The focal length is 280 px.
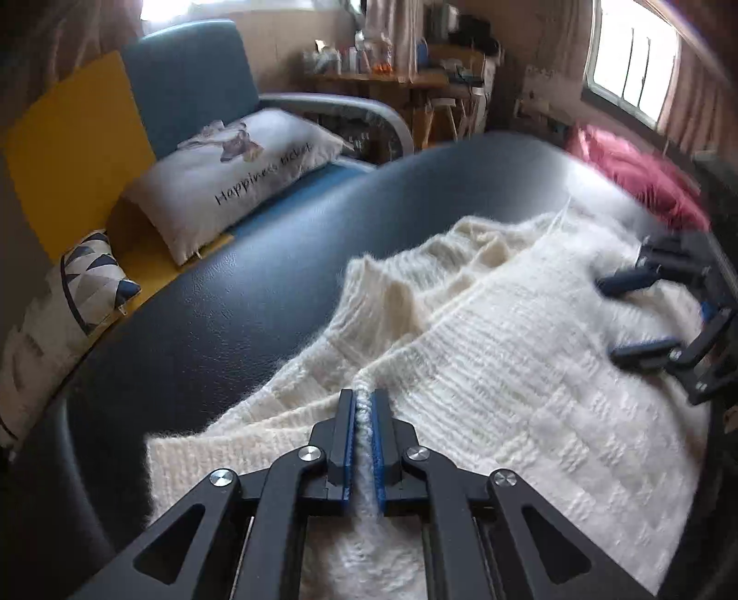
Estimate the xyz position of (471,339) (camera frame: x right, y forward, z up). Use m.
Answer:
(0.053, 0.134, -0.009)

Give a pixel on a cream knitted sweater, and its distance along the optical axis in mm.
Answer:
(497, 369), 120 mm

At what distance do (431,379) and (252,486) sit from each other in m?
0.086

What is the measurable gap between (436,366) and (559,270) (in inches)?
5.51

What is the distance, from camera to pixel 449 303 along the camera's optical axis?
0.158 metres

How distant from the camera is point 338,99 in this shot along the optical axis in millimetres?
567

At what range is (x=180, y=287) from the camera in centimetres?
19.5

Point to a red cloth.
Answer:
(632, 171)

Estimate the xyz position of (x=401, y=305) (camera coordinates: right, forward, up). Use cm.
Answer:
(1.9, 14.1, 0.8)

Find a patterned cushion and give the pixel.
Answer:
(92, 277)

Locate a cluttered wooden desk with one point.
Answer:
(397, 78)

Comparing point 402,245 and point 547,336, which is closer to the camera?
point 547,336

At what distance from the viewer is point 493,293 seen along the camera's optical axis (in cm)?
16.0

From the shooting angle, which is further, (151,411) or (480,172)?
(480,172)

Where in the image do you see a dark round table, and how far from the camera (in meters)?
(258, 300), 0.187 meters

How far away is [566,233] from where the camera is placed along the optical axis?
0.223 metres

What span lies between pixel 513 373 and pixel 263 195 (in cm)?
60.9

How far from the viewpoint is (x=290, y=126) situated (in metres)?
0.589

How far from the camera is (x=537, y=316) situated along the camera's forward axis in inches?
5.57

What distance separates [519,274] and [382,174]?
0.687ft

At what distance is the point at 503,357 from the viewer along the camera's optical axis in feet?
0.408

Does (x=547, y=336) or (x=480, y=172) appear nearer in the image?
(x=547, y=336)
